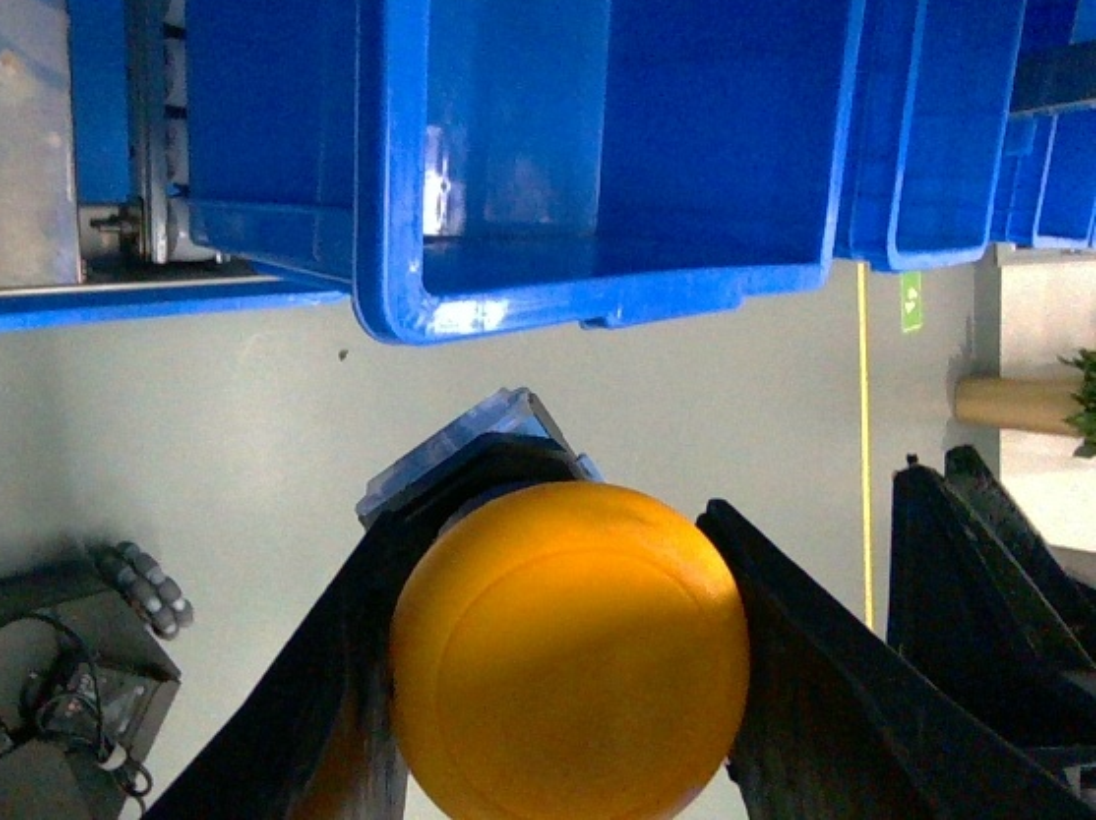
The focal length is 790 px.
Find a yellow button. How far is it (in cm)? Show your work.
Location: (569, 649)
Edges: (390, 650), (748, 650)
Size in the image = 748 - 390 = 358 px
Real size: about 3.6 cm
Depth = focal length * real size / size in the image = 790 * 3.6 / 358 = 7.9 cm
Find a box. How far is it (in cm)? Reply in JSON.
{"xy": [607, 293], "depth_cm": 33.7}
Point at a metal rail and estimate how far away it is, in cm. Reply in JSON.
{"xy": [14, 73], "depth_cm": 29.0}
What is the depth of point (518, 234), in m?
0.54
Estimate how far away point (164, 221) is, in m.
0.39
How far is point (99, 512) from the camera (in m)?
0.90
